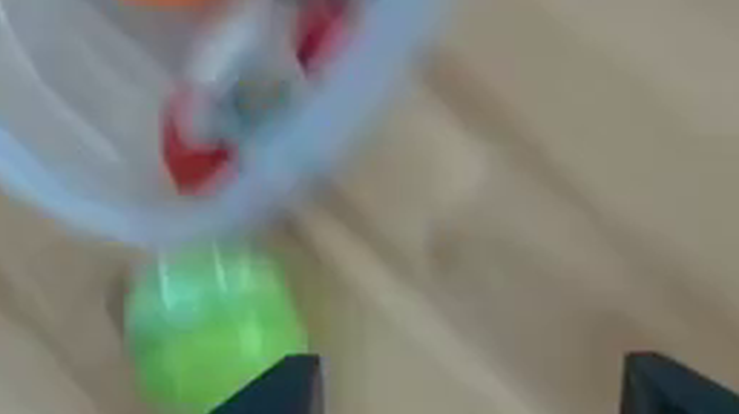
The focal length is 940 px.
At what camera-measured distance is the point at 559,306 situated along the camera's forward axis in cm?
25.3

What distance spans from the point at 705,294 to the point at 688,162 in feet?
0.12

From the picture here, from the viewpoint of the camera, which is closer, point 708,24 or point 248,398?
point 248,398

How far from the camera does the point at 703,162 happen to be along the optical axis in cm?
24.3

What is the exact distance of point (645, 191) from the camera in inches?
9.74

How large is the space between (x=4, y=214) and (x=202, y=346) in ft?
0.38

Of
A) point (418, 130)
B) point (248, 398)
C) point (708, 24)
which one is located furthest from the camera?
point (418, 130)

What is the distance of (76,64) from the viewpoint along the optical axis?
310 mm

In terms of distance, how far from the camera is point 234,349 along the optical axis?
240 millimetres

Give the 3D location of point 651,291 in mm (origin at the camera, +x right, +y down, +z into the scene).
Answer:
(75, 23, 246)

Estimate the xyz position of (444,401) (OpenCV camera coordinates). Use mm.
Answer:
(21, 55, 261)

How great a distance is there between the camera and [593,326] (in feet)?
0.82

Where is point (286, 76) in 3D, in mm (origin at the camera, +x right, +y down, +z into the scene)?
(-25, -39, 283)

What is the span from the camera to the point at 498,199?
258 mm

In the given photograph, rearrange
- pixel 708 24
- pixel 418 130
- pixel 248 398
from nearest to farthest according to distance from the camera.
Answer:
pixel 248 398 → pixel 708 24 → pixel 418 130

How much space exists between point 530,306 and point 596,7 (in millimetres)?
83

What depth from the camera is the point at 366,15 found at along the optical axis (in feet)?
0.83

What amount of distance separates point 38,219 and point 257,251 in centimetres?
8.1

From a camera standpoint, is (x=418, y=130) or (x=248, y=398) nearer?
(x=248, y=398)

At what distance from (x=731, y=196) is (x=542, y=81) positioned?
0.06 metres

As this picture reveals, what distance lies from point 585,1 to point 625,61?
0.79 inches

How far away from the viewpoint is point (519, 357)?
0.26m
